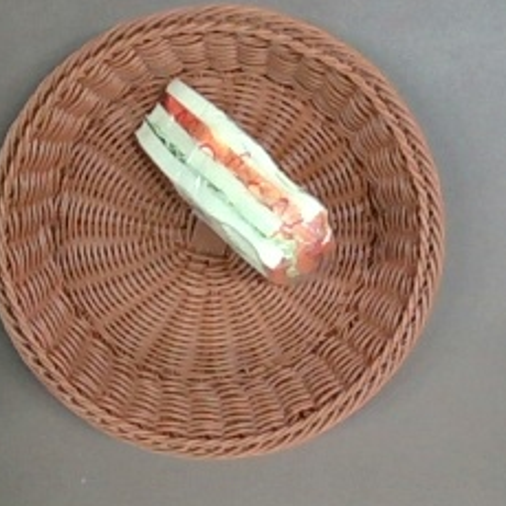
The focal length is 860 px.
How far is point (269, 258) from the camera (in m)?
0.498
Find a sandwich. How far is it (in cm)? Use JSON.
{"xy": [234, 181], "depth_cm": 50.7}
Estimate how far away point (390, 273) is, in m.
0.575
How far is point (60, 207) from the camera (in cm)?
58.1
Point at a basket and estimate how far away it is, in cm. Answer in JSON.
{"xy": [80, 298], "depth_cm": 59.1}
